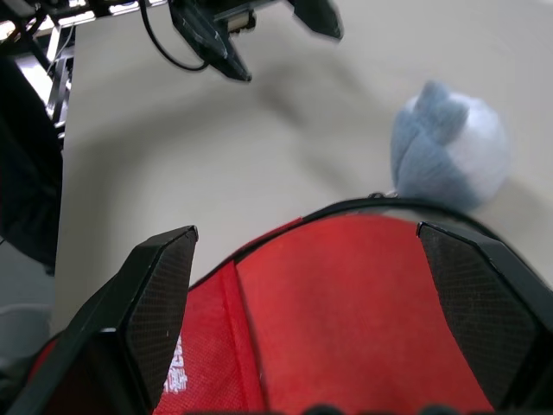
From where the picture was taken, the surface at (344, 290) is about 0.195 metres away.
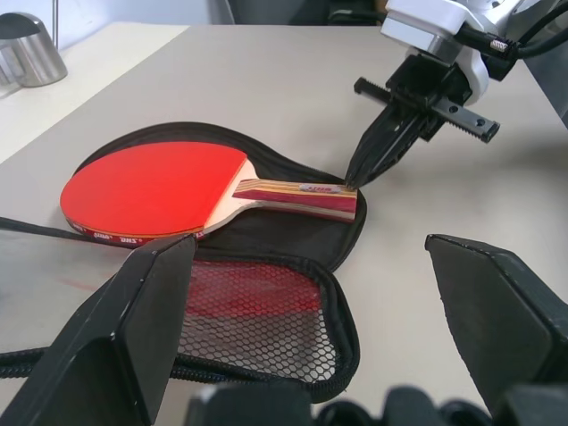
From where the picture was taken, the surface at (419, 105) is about 0.247 metres away.
